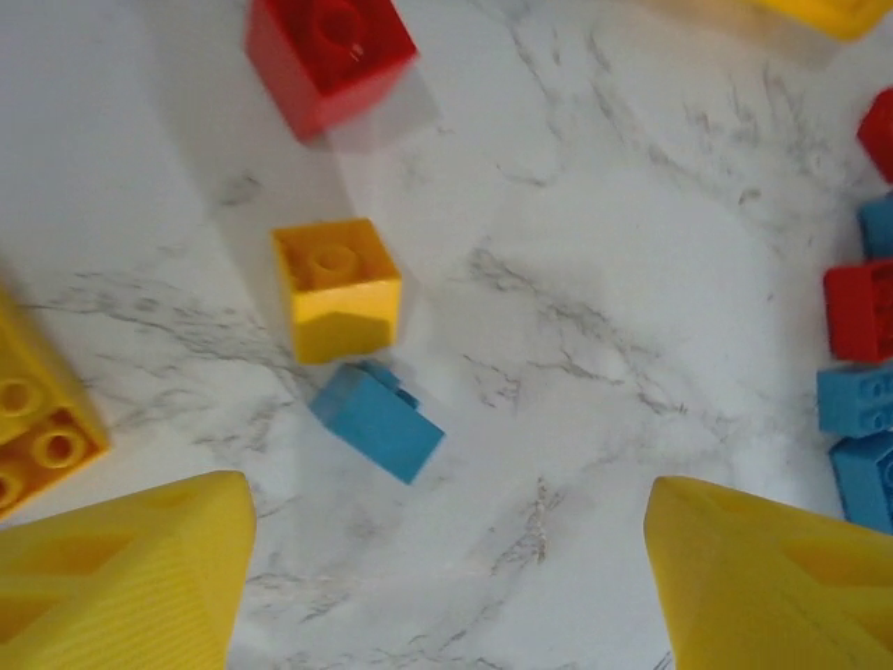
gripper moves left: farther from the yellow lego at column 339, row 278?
No.
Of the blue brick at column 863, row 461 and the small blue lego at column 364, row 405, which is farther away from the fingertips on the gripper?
The blue brick.
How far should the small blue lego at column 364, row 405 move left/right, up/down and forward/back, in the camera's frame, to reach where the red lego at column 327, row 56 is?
Left 0.007 metres, up 0.091 metres, back 0.016 metres.
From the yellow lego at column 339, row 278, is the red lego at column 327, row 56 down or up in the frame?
Up.
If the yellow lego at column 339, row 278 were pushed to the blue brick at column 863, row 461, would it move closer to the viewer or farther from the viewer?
Farther.
